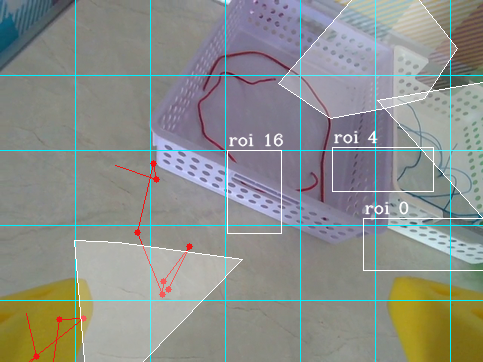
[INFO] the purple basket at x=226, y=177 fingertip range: 21 centimeters
